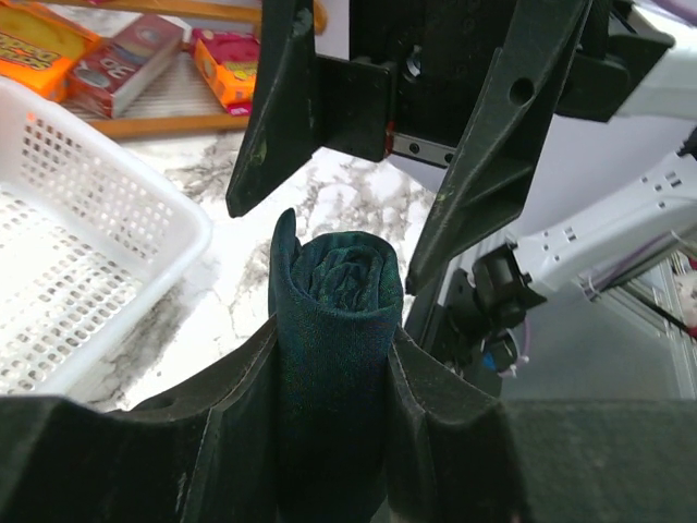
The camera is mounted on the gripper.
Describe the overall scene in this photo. A rolled piece of dark teal fabric is held between black gripper jaws in the foreground, above a white marble-patterned surface. A white perforated plastic basket sits on the left, with colourful candy packages in a wooden-edged holder behind it. On the right, another black gripper and white robot arm parts are visible.
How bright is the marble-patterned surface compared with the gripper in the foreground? Much brighter
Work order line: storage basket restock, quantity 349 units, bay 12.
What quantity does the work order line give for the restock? The work order line gives a quantity of 349 units.
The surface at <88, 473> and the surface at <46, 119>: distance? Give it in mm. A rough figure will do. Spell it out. Four hundred seventy-five millimetres.
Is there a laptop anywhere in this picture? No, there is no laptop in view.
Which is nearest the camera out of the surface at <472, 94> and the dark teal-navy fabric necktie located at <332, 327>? The dark teal-navy fabric necktie located at <332, 327>.
